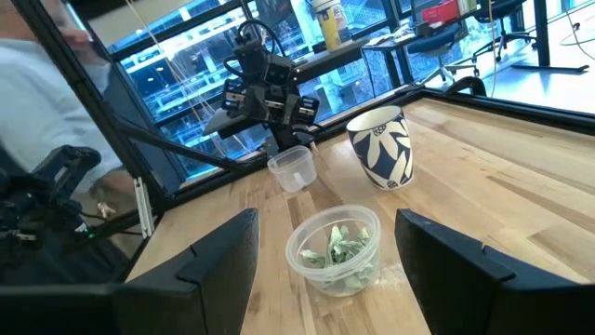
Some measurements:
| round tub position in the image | (334, 250) |
